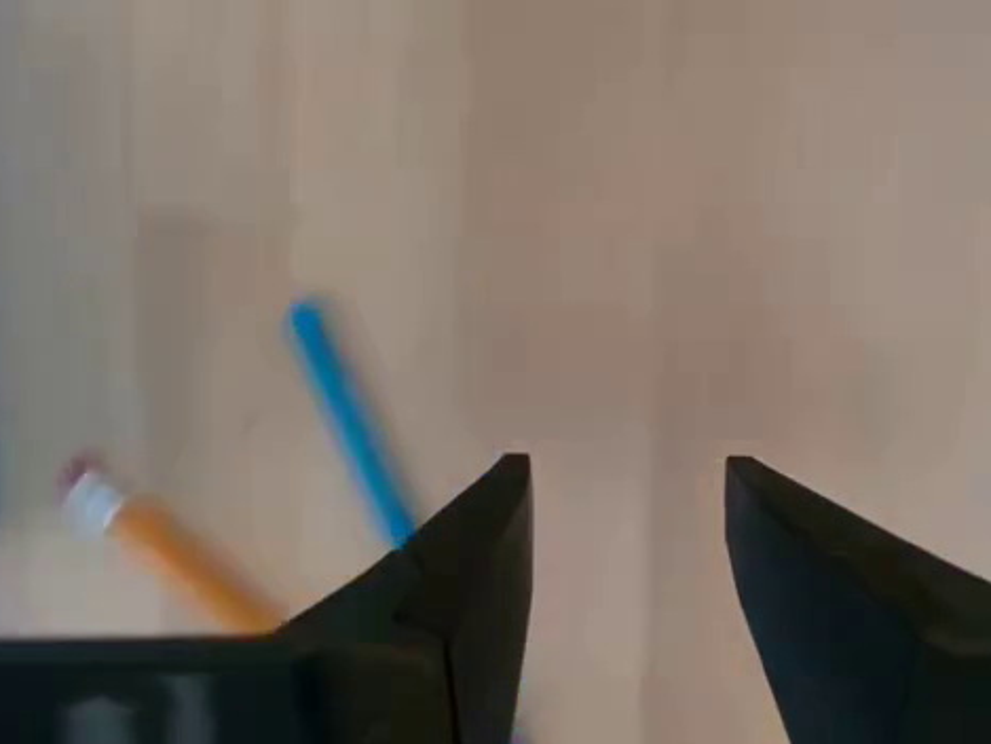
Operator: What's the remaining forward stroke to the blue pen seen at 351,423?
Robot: 3.0 in
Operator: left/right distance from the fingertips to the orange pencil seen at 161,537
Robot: Left by 5.1 in
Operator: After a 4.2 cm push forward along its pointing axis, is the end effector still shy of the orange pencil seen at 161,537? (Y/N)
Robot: Y
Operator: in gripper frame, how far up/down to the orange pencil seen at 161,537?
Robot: Down by 2.4 in
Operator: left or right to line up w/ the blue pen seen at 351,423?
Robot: Left
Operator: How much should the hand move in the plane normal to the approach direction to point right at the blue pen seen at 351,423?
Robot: Left by 2.7 in and down by 0.9 in
